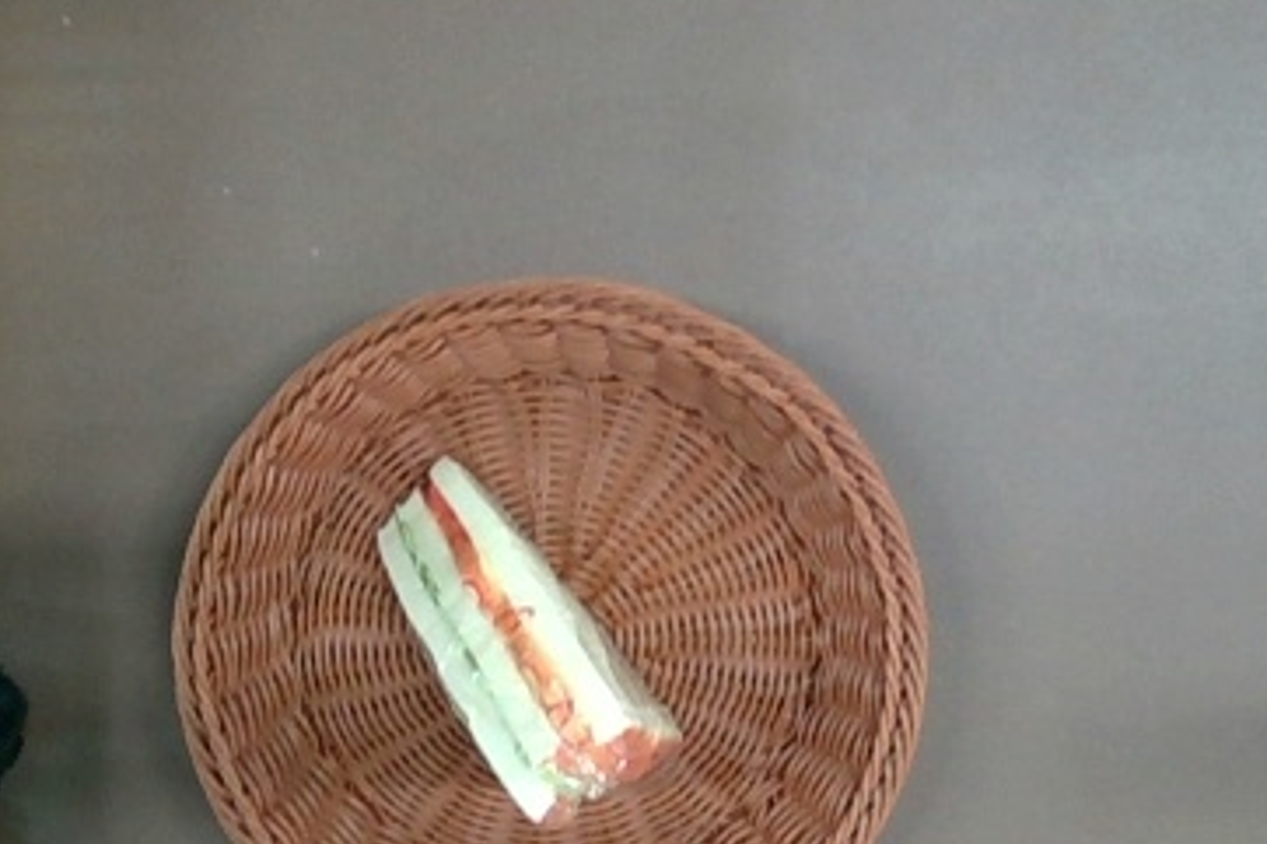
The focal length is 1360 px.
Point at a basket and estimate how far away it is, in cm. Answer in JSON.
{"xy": [306, 796], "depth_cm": 56.4}
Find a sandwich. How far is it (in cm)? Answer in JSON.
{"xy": [526, 646], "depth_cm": 48.0}
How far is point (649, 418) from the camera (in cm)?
55.8
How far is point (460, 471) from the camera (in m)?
0.538
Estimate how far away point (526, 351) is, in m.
0.539
